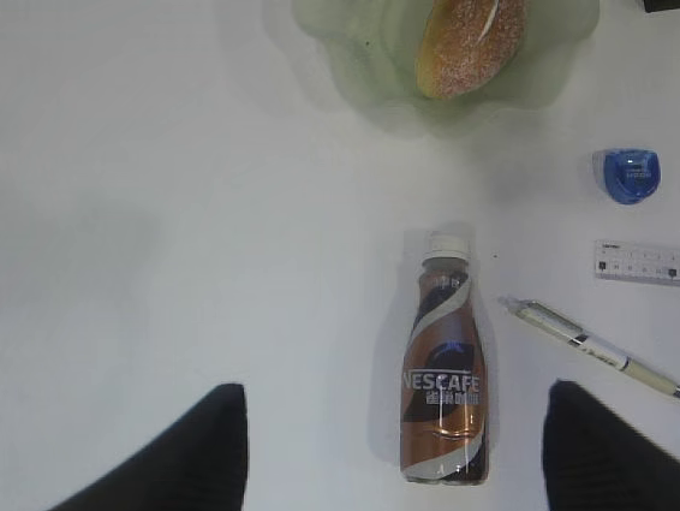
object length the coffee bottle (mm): 163
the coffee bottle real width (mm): 51
